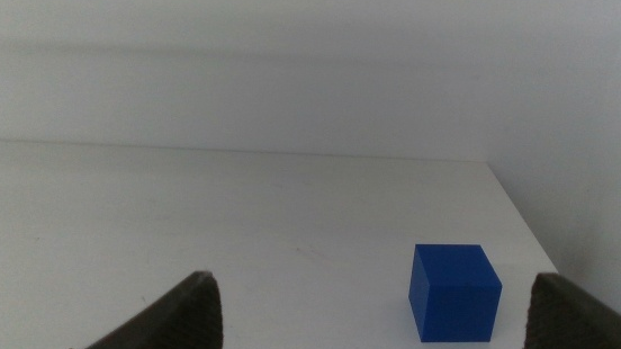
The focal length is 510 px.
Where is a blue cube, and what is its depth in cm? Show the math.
Position in the image: (455, 292)
Edges: (455, 244), (455, 341)
Span in pixels = 341 - 244 = 97 px
True span ≈ 6.7 cm
Depth = focal length × true span / span in pixels = 510 × 6.7 / 97 = 35.2 cm
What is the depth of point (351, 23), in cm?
59.0
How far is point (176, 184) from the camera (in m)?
0.56
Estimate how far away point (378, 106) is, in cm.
63.2
